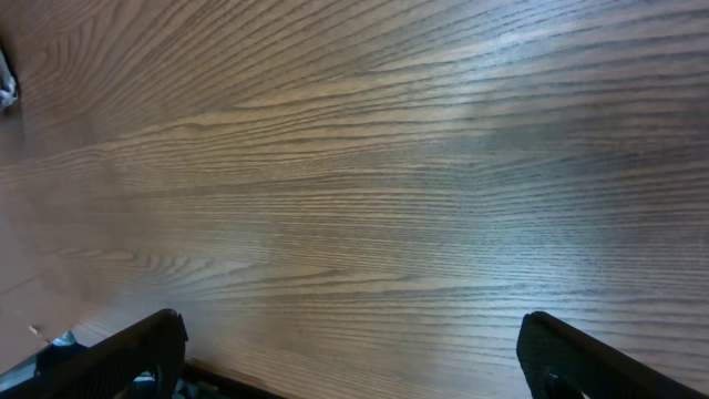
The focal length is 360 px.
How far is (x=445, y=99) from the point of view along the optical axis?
0.755 ft

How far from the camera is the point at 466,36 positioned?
21.1cm

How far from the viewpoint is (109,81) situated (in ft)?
1.305

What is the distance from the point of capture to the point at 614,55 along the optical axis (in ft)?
0.596

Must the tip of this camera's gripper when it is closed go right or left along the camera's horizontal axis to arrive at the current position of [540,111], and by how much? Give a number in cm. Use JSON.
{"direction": "right", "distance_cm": 11.0}

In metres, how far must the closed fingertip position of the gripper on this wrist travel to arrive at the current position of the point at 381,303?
0.238

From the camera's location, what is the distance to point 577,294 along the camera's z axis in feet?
0.773

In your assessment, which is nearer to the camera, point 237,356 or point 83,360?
point 83,360

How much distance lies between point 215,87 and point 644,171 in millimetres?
321

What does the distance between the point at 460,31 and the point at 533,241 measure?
0.141 m

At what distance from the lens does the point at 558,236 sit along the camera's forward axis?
0.228 meters

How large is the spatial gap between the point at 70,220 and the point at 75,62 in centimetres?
30.2

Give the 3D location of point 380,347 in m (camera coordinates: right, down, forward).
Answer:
(0.028, 0.144, 0.345)

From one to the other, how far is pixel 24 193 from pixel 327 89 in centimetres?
69.5

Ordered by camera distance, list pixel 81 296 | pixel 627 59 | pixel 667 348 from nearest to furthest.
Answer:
pixel 627 59 < pixel 667 348 < pixel 81 296

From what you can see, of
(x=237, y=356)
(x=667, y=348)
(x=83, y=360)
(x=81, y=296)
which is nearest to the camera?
(x=83, y=360)

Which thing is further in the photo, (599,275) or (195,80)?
(195,80)

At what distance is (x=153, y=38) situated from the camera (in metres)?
0.338

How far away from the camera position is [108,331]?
71.3 cm

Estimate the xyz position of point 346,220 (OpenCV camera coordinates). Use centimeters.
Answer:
(-0.4, 1.9, 30.6)

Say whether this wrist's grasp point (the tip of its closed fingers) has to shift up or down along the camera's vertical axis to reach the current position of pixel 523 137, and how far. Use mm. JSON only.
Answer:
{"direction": "up", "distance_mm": 71}

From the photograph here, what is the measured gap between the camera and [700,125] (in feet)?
0.577

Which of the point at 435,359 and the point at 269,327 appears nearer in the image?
the point at 435,359

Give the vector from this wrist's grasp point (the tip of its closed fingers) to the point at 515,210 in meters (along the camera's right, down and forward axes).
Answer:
(0.108, -0.027, 0.140)

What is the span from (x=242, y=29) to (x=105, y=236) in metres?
0.440

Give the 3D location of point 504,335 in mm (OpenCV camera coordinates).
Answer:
(118, 105, 274)

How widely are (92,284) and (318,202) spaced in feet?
1.910
